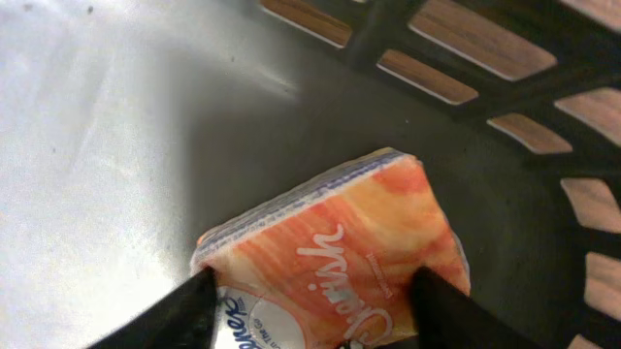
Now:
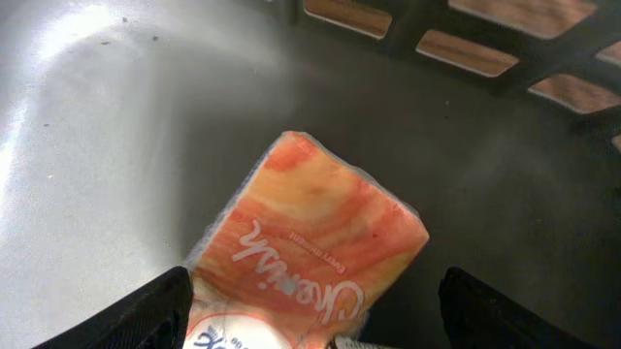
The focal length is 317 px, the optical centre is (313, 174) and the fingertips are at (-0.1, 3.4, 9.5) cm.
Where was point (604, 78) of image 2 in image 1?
[558, 125]
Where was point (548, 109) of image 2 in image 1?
[504, 142]
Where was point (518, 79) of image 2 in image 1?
[479, 112]
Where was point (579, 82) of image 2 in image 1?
[535, 124]
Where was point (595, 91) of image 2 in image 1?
[548, 134]
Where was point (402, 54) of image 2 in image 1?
[362, 67]
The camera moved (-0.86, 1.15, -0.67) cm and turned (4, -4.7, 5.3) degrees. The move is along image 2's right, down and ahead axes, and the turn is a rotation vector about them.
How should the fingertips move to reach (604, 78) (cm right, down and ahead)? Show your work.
In image 1: (558, 125)
Lens distortion: small
Corrected for the turn = (558, 125) rotated by (-4, 4.7, -5.3) degrees = (594, 120)
Parallax in y = 120 − 78 = 42 px
Pixels from centre = 120 − 174 = -54 px
Depth = (focal length × move down − pixels from centre × move ahead) / parallax = (317 × 1.15 − (-54) × (-0.67)) / 42 = (364.55 − 36.18) / 42 = 328.37 / 42 = 7.8 cm
Right of the camera = (x − centre x) × depth / focal length = (604 − 313) × 7.8 / 317 = 7.2 cm
Down from the camera = (y − centre y) × depth / focal length = (78 − 174) × 7.8 / 317 = -2.4 cm
From the fingertips = (right, down, depth) − fingertips = (7.2, -2.4, 7.8) − (-0.1, 3.4, 9.5) = (7.3, -5.8, -1.7) cm
Between the fingers? no
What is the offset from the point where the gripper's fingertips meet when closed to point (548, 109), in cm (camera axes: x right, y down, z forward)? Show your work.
In image 1: (504, 142)
Lens distortion: small
Corrected for the turn = (504, 142) rotated by (-4, 4.7, -5.3) degrees = (537, 144)
Parallax in y = 144 − 109 = 35 px
Pixels from centre = 144 − 174 = -30 px
Depth = (focal length × move down − pixels from centre × move ahead) / parallax = (317 × 1.15 − (-30) × (-0.67)) / 35 = (364.55 − 20.1) / 35 = 344.45 / 35 = 9.8 cm
Right of the camera = (x − centre x) × depth / focal length = (548 − 313) × 9.8 / 317 = 7.3 cm
Down from the camera = (y − centre y) × depth / focal length = (109 − 174) × 9.8 / 317 = -2.0 cm
From the fingertips = (right, down, depth) − fingertips = (7.3, -2.0, 9.8) − (-0.1, 3.4, 9.5) = (7.4, -5.4, 0.3) cm
Between the fingers? no
